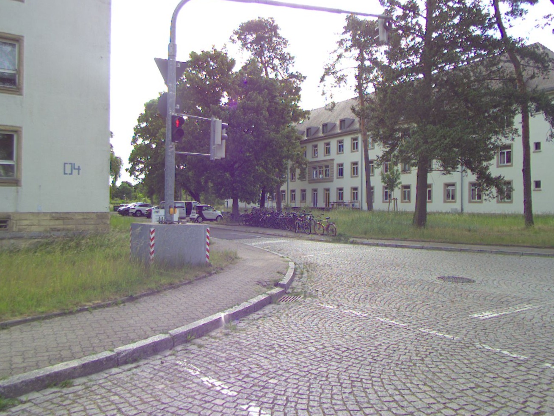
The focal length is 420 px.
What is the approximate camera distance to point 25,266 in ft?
22.4

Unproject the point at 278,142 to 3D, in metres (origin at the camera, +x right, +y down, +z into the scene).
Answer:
(0.05, -4.45, 29.31)

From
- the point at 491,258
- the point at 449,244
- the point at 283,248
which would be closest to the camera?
the point at 491,258

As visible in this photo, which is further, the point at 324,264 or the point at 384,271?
the point at 324,264

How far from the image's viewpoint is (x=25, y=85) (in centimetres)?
1545

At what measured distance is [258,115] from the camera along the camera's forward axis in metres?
28.4

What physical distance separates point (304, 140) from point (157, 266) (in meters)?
63.5

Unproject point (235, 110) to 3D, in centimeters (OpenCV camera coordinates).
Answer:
(-283, -639, 2808)

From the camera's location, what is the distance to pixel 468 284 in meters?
8.49

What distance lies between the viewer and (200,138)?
35746 mm

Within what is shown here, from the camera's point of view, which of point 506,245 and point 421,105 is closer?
point 506,245

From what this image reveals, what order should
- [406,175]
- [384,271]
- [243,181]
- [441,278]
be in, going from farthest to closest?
[406,175] → [243,181] → [384,271] → [441,278]

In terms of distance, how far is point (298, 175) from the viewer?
208 ft

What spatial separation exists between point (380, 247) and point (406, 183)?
43815mm

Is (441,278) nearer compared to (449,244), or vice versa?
(441,278)

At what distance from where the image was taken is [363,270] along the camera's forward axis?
397 inches

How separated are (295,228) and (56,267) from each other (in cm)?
1518

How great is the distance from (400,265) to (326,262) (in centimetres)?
190

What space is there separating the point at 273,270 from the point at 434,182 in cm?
4510

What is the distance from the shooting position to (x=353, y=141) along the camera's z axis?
61.4m

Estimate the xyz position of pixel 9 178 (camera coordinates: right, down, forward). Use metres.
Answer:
(-10.32, -1.10, 15.18)

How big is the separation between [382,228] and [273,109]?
15.1 m

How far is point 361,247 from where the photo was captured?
14.8 meters
